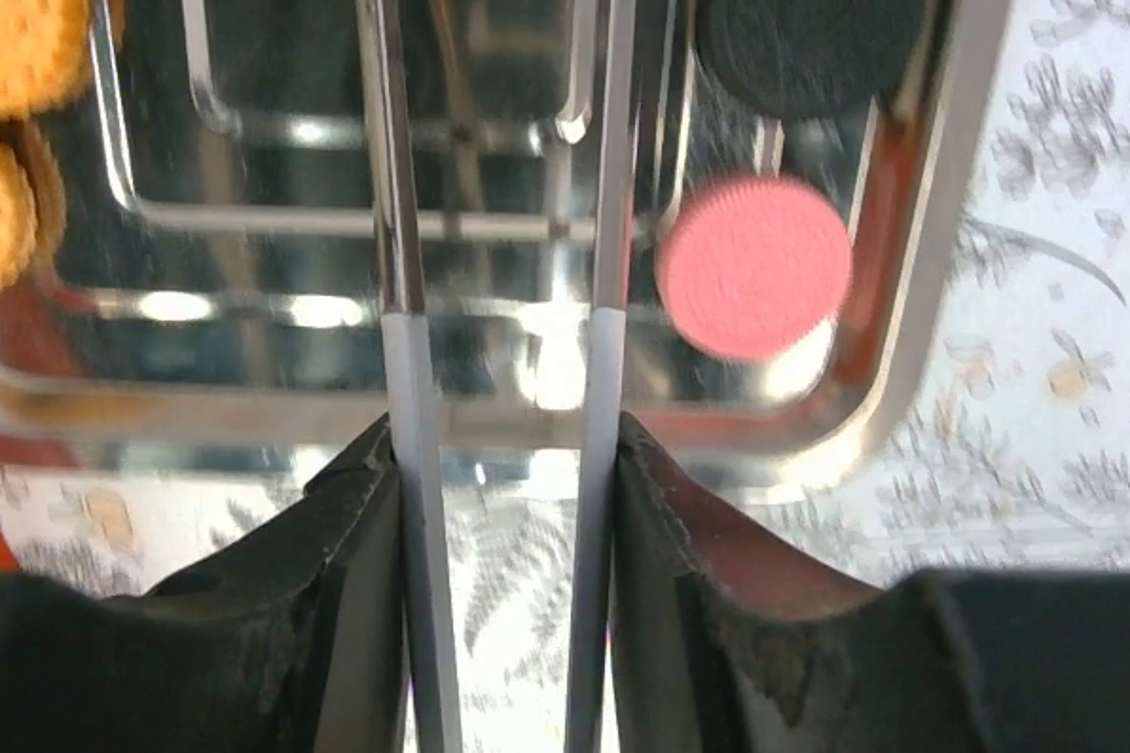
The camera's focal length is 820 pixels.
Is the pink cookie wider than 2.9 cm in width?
yes
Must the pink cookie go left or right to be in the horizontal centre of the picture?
left
